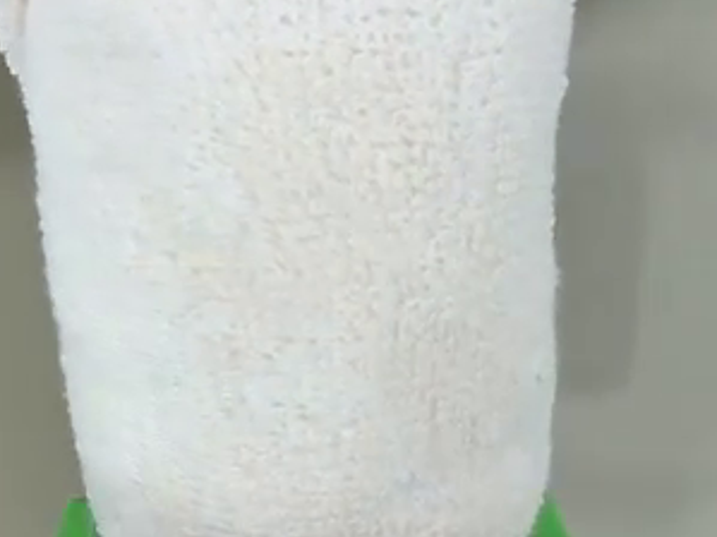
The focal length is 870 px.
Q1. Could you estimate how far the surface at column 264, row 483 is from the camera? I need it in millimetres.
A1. approximately 91 mm

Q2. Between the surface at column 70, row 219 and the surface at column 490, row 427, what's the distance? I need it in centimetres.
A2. approximately 5.1 cm

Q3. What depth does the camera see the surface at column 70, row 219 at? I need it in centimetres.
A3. approximately 8.7 cm

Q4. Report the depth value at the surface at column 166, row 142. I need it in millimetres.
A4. approximately 80 mm

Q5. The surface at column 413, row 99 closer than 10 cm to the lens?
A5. yes

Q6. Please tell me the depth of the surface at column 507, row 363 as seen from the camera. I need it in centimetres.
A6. approximately 9.6 cm

